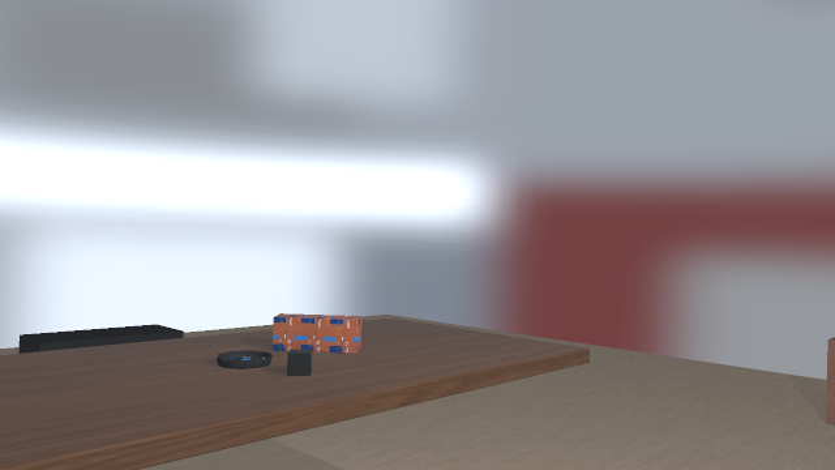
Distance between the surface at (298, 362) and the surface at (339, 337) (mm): 206
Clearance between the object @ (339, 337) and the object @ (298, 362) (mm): 166
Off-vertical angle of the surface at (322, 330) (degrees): 0
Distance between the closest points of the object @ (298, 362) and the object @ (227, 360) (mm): 49
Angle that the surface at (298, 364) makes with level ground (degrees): 90
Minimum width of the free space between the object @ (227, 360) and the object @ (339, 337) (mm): 84
